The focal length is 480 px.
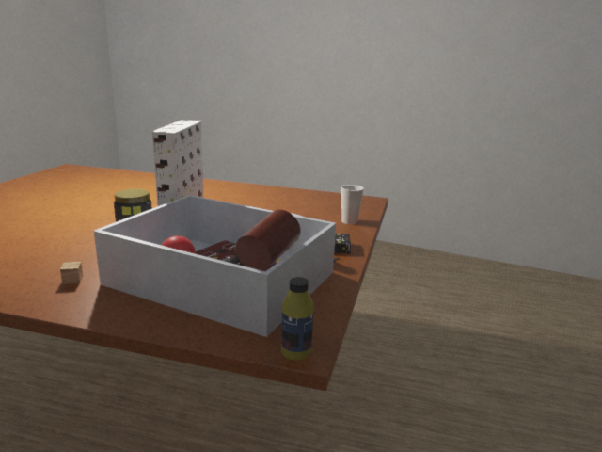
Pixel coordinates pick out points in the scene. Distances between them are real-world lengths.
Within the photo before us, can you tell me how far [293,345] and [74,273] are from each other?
20.37 inches

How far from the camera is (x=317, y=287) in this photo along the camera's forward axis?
3.346ft

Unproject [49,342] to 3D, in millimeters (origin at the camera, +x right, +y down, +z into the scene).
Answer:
(-1099, 508, 2099)

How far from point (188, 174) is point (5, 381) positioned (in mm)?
1263

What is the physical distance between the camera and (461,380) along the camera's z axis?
6.362 ft

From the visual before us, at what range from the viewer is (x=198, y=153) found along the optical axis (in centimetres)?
132.2

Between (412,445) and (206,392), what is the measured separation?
77.5 centimetres

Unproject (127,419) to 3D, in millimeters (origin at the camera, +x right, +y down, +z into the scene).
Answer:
(-608, 678, 1682)

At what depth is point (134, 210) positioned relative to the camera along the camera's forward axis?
43.73 inches

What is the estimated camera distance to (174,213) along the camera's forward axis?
1.159 metres

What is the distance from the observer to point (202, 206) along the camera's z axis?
1194 millimetres

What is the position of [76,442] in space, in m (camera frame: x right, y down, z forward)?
(-0.738, 0.710, 1.580)

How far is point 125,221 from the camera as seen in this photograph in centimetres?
102.0

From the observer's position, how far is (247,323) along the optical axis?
0.848 metres

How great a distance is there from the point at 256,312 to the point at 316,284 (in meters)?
0.213

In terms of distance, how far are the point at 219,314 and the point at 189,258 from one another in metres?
0.116

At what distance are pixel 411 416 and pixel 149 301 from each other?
1.193 metres

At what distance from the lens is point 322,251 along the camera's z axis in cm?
100.7
